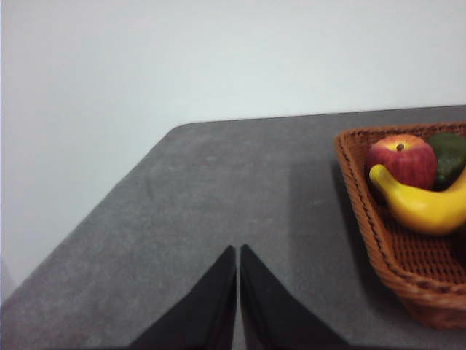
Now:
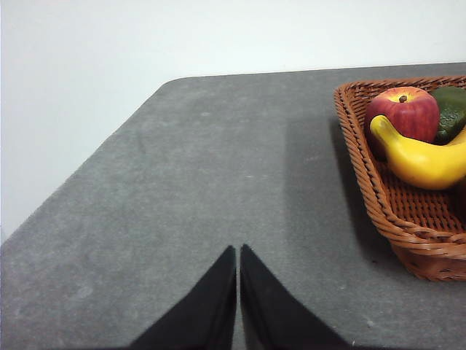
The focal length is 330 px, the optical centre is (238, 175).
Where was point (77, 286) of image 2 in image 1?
[86, 336]
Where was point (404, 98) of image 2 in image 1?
[401, 146]
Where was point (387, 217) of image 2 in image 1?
[389, 267]
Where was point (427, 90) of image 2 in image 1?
[423, 137]
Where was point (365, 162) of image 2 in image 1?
[366, 209]
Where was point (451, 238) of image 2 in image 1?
[451, 289]
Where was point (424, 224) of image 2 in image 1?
[428, 271]
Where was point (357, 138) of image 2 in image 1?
[357, 185]
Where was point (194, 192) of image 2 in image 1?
[200, 238]
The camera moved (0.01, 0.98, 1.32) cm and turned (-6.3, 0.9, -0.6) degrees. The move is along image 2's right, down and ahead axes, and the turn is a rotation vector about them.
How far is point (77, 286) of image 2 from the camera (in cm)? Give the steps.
Same point in image 1: (86, 336)
Lens distortion: small
Without the rotation = (86, 336) rotated by (6.3, -0.9, 0.6) degrees = (85, 293)
Disparity in x = 85 − 77 = 8 px, too small to triangulate
Depth ≈ 26.7 cm
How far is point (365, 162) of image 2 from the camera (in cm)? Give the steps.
Same point in image 1: (366, 209)
Lens distortion: small
Without the rotation = (366, 209) rotated by (6.3, -0.9, 0.6) degrees = (359, 174)
Disparity in y = 174 − 162 = 12 px
Pixels from centre = 174 − 175 = -1 px
Depth = (focal length × move down − pixels from centre × move ahead) / disparity = (330 × 0.98 − (-1) × 1.32) / 12 = (323.4 − (-1.32)) / 12 = 324.72 / 12 = 27.1 cm
